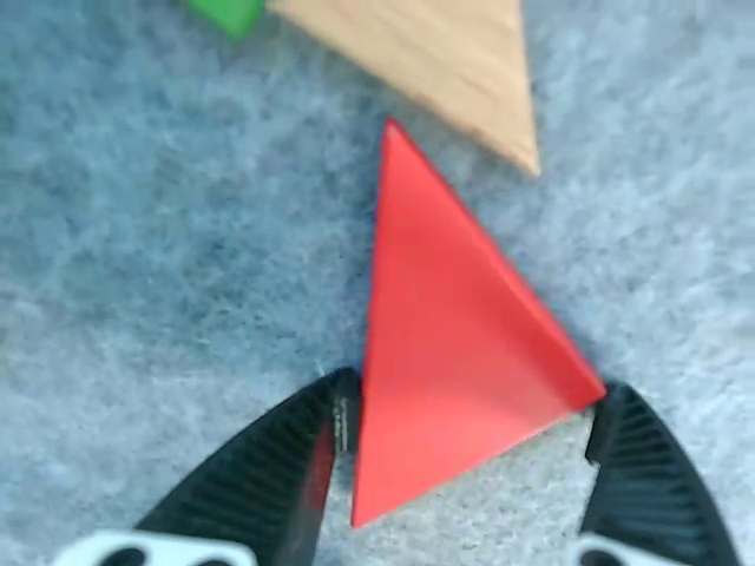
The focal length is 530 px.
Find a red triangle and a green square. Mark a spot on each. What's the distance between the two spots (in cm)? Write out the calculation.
Red triangle: at (473, 370), depth: about 10.6 cm
Green square: at (234, 17), depth: about 7.6 cm
Offset across the image: about 6.8 cm
Depth offset = 10.6 - 7.6 = 3.0 cm
Total distance = sqrt(offset across the image^2 + depth offset^2) = sqrt(6.8^2 + 3.0^2) = 7.4 cm
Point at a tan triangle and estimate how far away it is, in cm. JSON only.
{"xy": [452, 53], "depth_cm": 7.7}
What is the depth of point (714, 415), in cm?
11.7
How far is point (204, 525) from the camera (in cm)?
7.8
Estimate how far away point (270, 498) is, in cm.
8.5
